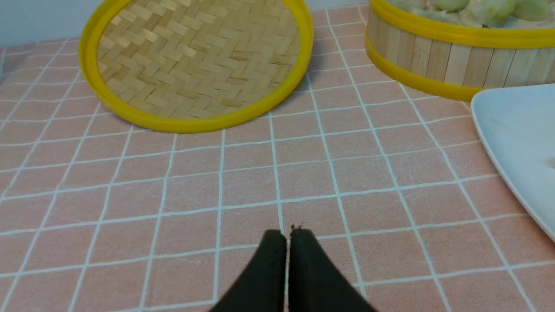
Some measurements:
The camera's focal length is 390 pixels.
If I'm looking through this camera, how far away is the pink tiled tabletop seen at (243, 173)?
about 13.4in
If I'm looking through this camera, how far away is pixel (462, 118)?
about 14.6in
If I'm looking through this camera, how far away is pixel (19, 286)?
about 10.7in
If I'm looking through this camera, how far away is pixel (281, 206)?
about 12.2in
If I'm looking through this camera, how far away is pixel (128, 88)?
about 16.6in
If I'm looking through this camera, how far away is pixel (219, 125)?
about 15.3in
